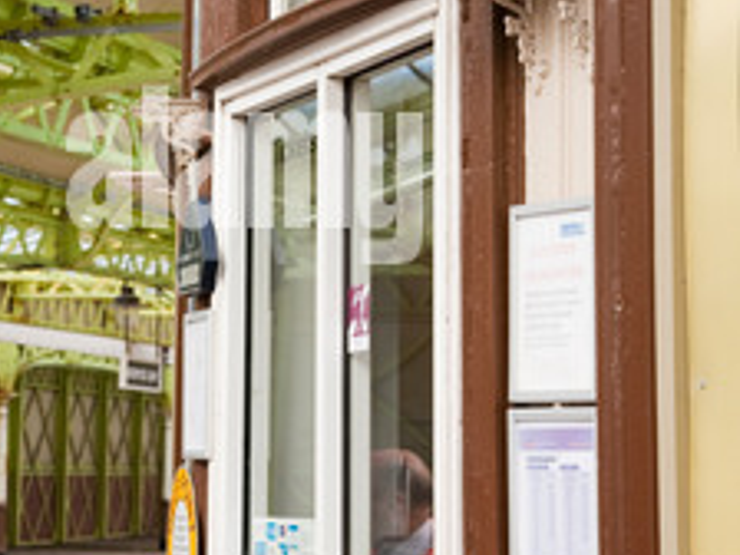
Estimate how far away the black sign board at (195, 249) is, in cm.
604.9
